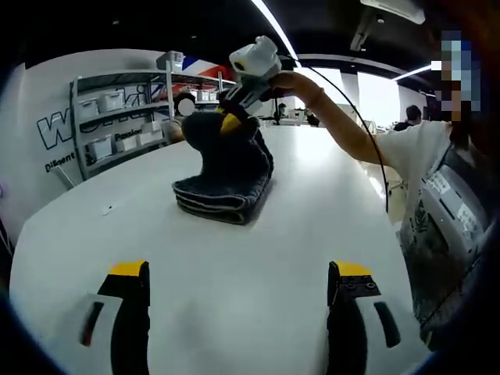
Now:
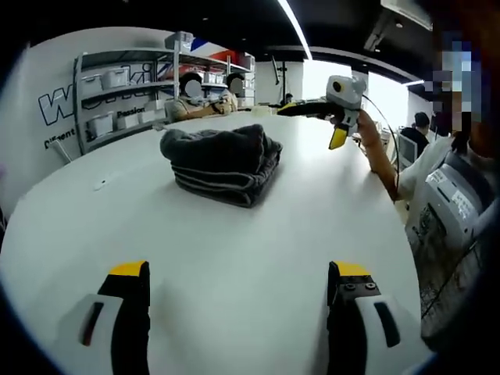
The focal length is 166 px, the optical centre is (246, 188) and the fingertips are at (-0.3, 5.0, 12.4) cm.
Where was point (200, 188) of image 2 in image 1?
[200, 210]
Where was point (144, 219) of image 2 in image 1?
[151, 239]
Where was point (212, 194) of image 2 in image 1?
[211, 214]
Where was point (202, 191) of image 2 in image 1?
[202, 212]
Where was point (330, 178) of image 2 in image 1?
[324, 187]
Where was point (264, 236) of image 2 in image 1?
[259, 247]
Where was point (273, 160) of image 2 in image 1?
[264, 178]
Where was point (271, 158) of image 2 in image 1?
[263, 176]
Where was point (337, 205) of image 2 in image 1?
[329, 214]
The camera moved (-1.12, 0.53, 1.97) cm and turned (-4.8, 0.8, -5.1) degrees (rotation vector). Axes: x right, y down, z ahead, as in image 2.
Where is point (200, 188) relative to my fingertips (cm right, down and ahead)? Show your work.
Same point in image 1: (200, 210)
Lens distortion: small
With the camera's turn undone = (200, 210) rotated by (4.8, -0.8, 5.1) degrees = (197, 192)
Shift in y = 192 - 188 = 4 px, too small to triangulate
Depth ≈ 24.7 cm
Right of the camera ≈ -7.1 cm
Down from the camera ≈ 0.0 cm
Offset = (right, down, depth) - fingertips = (-7.1, 0.0, 24.7) - (-0.3, 5.0, 12.4) = (-6.8, -5.0, 12.3) cm
Between the fingers? no
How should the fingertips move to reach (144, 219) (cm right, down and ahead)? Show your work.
Same point in image 1: (151, 239)
Lens distortion: too large to triangulate
Depth ≈ 19.6 cm
Right of the camera ≈ -14.3 cm
Down from the camera ≈ 4.3 cm
Offset = (right, down, depth) - fingertips = (-14.3, 4.3, 19.6) - (-0.3, 5.0, 12.4) = (-14.0, -0.7, 7.2) cm
Between the fingers? no
